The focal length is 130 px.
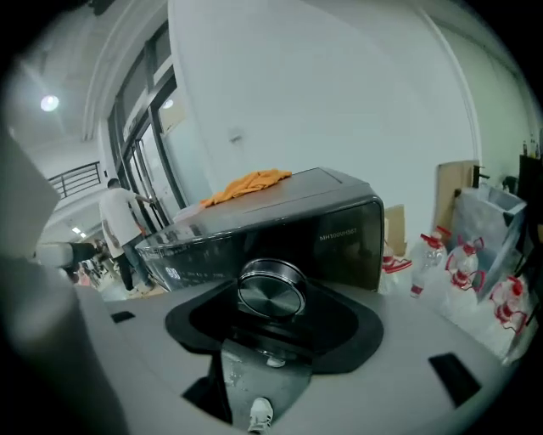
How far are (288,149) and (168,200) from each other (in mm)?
2076

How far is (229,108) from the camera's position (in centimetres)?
73.8

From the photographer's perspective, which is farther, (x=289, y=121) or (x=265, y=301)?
(x=289, y=121)

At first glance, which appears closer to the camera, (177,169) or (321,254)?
(321,254)

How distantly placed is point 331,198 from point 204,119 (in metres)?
1.199

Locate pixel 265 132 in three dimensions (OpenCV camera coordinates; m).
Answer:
(-0.037, -0.547, 0.756)

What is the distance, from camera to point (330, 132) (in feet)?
2.111

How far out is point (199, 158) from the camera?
0.945 meters

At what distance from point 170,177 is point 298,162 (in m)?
1.801

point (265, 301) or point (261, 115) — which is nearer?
point (265, 301)

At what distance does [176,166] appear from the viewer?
4.939 feet

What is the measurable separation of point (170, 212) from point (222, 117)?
1.921 metres

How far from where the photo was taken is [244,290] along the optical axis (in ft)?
0.321

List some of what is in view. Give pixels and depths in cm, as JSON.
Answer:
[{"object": "dial", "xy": [271, 288], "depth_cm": 9.2}]

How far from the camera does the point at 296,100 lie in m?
0.617

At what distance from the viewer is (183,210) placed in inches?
17.43

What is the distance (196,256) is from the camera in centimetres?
13.5

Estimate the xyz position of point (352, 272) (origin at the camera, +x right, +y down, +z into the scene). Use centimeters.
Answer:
(7.1, 4.9, 9.6)
